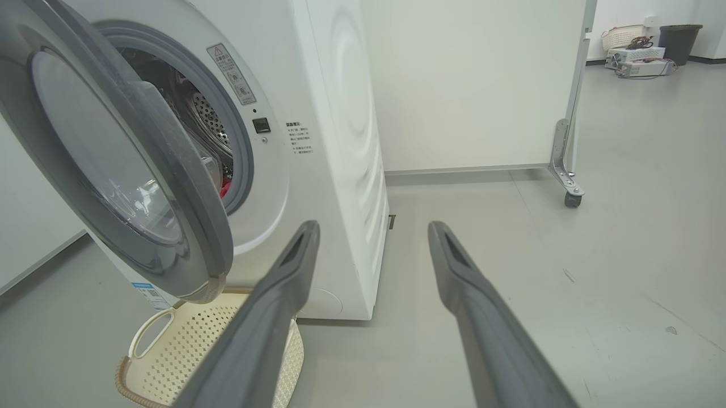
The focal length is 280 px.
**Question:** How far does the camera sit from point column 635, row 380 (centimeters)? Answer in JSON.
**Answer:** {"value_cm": 43.8}

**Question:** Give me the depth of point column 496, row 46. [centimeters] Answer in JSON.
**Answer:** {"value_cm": 74.7}

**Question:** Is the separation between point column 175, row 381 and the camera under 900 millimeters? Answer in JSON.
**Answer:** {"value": true}

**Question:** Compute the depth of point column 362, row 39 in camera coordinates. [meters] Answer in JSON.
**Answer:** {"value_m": 0.638}

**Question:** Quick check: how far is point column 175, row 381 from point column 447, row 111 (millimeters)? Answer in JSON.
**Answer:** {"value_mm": 975}

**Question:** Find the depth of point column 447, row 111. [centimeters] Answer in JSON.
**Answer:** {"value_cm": 87.1}

